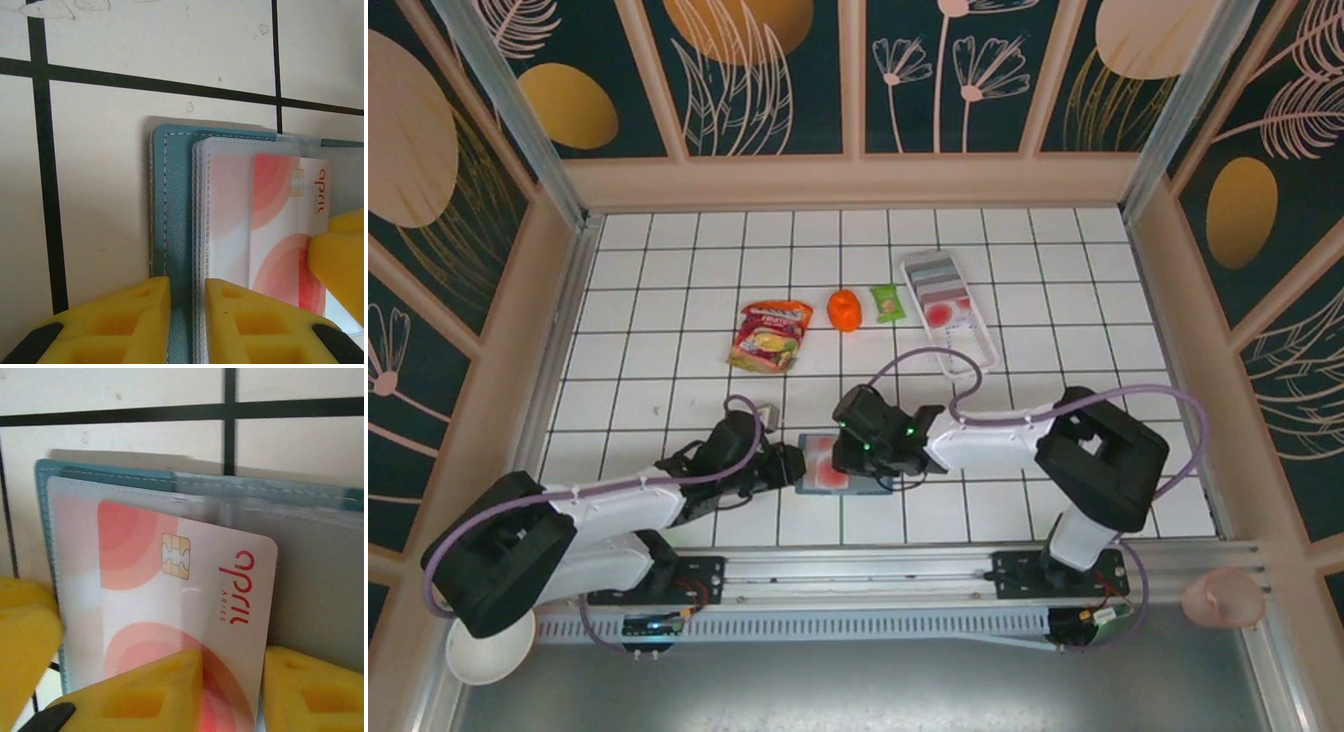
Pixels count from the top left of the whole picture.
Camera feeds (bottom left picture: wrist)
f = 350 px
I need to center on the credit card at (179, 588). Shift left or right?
Left, I think.
